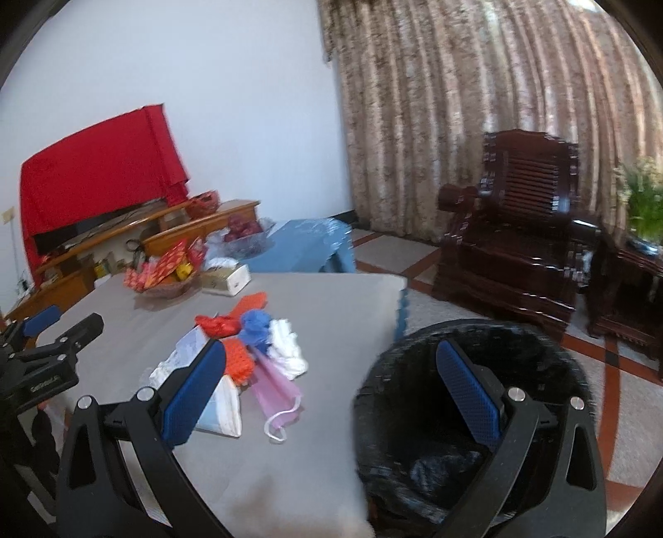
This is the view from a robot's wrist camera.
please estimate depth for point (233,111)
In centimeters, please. 165.4cm.
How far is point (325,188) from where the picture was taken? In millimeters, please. 2533mm.
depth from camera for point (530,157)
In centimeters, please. 111.9cm.
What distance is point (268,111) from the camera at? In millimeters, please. 1860mm.
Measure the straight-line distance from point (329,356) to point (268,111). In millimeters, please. 2201mm.
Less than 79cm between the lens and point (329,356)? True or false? True.
